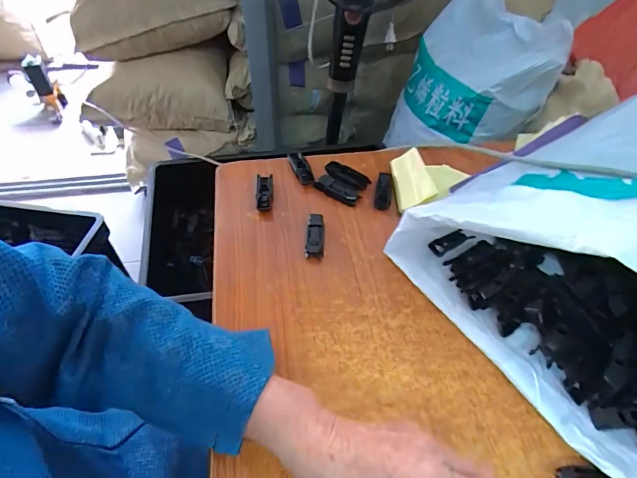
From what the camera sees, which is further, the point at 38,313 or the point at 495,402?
the point at 495,402

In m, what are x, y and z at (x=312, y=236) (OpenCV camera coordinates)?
(-0.007, -0.003, 0.447)

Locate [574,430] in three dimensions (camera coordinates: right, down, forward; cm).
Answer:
(21.1, 15.7, 31.7)

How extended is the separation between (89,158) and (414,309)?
1.526 m

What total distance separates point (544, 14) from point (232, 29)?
2.538 ft

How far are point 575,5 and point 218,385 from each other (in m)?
1.067

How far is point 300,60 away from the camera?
110.5 centimetres

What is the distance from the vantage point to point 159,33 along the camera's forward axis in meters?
1.096

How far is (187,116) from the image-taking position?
3.883ft

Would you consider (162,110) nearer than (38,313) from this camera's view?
No

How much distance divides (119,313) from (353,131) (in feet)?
3.925

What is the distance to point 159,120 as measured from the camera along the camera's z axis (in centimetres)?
121.0

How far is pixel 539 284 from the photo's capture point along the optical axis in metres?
0.388

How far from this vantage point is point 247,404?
0.260m

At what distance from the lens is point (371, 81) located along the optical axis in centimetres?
123.1

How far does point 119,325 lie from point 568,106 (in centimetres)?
74.8

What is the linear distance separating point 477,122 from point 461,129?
0.038 metres

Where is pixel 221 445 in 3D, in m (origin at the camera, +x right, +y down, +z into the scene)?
(-0.070, 0.150, 0.277)

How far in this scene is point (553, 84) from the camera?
68.8 centimetres

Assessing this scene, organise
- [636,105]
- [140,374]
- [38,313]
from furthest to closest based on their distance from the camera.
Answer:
[636,105], [140,374], [38,313]

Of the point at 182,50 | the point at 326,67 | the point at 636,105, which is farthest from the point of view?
the point at 182,50

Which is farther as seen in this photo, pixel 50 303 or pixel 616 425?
pixel 616 425

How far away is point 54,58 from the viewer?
1898 millimetres
